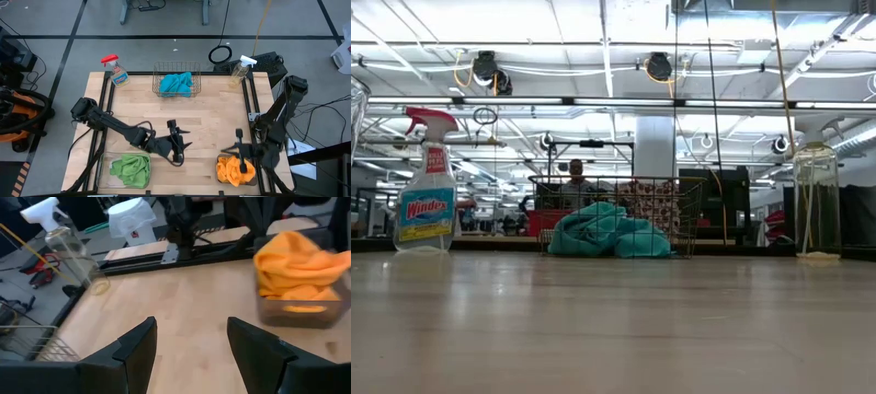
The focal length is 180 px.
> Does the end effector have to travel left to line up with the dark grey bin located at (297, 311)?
Nope.
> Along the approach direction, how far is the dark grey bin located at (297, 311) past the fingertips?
About 15.2 cm.
